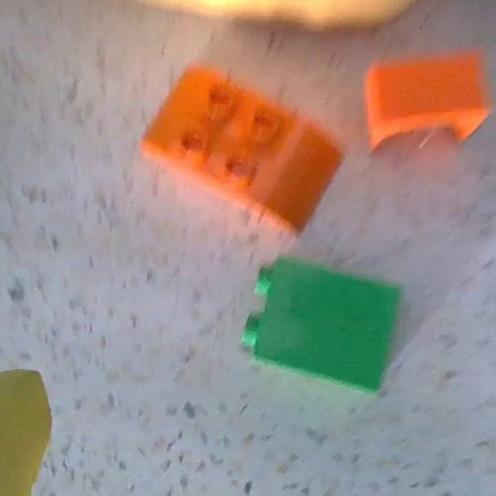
Should I tell a person facing the camera to turn to their right from the green brick at column 324, row 325 to find the orange brick at column 241, row 146? yes
To tow the orange brick at column 241, row 146 over to the green brick at column 324, row 325, which way should the robot drag it, left or right? right
